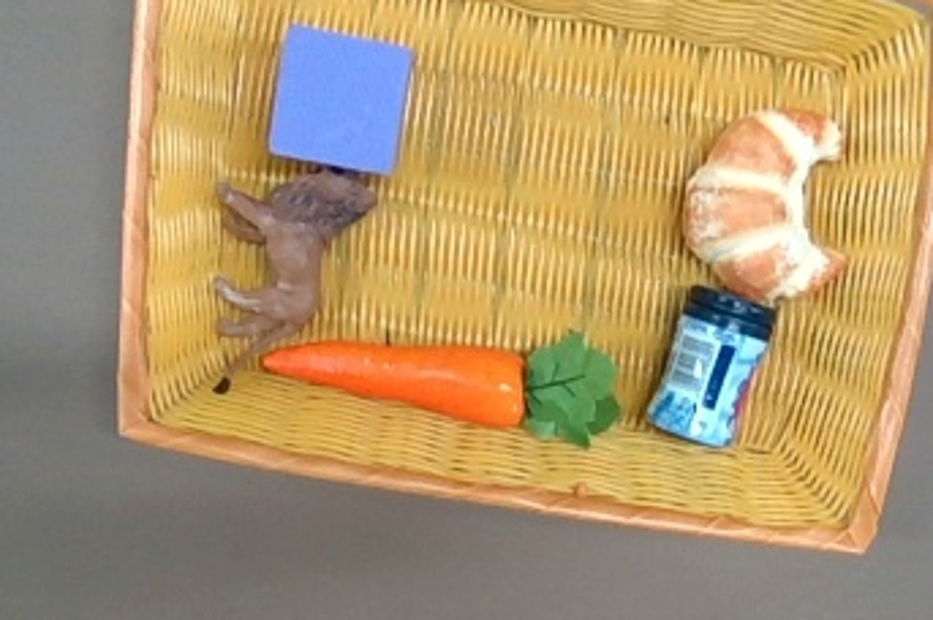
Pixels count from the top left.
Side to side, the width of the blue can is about 4 centimetres.
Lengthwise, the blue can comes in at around 8 centimetres.
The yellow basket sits 55 centimetres from the camera.
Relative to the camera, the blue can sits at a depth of 54 centimetres.
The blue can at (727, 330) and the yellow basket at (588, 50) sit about 16 centimetres from each other.
